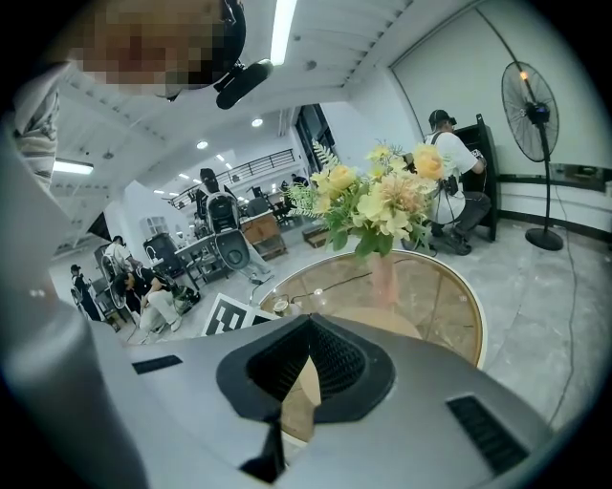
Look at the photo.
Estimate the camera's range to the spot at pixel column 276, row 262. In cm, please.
220.0 cm
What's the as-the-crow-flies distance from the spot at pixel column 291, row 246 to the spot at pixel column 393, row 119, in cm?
292.2 cm
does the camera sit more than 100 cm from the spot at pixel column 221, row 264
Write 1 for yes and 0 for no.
1
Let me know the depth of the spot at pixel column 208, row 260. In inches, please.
92.6 in
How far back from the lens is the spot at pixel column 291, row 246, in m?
2.661 m
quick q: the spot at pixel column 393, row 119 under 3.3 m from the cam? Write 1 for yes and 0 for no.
1
